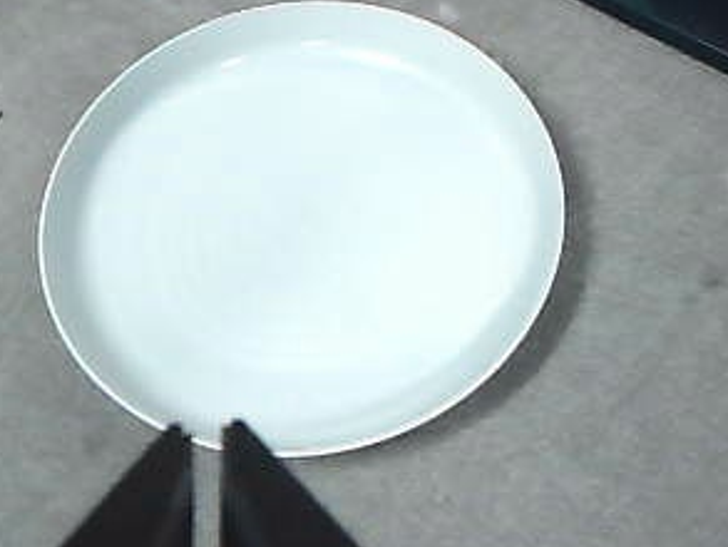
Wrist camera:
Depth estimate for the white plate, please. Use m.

0.405

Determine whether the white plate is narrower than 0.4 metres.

yes

